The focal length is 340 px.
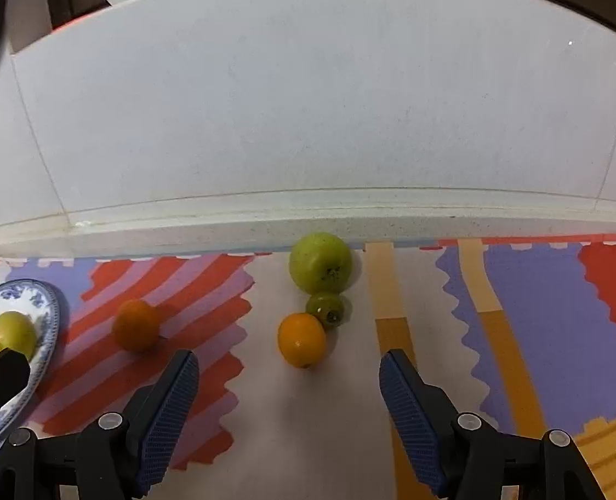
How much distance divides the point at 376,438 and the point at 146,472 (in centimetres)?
15.5

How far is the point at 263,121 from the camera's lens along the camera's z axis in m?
0.248

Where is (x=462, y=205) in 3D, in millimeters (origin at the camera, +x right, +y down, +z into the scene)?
(141, -41, 285)

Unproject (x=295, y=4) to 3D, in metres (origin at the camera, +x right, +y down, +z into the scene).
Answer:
(-0.006, -0.170, 0.189)

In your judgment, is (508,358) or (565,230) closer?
(508,358)

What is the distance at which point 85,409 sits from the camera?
189 millimetres

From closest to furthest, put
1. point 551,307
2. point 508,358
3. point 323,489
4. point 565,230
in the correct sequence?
point 323,489
point 508,358
point 551,307
point 565,230

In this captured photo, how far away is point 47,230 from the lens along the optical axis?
0.996 ft

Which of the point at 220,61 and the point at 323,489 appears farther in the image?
the point at 220,61

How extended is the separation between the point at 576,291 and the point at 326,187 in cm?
26.3

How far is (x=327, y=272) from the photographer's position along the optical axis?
0.250 metres

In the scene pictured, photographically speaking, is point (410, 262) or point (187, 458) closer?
point (187, 458)

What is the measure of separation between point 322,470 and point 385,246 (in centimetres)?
19.3

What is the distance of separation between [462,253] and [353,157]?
132mm

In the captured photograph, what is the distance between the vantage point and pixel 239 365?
0.224 metres

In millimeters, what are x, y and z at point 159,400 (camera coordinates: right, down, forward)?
(-41, 41, 80)

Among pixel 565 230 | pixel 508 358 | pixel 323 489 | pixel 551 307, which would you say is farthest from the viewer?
pixel 565 230

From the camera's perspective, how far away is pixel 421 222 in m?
0.285

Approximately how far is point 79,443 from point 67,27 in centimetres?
29.6

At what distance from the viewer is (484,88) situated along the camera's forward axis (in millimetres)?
220

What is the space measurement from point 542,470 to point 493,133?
0.863 feet

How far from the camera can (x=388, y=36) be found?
20.2 centimetres

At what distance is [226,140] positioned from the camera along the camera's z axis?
0.257m
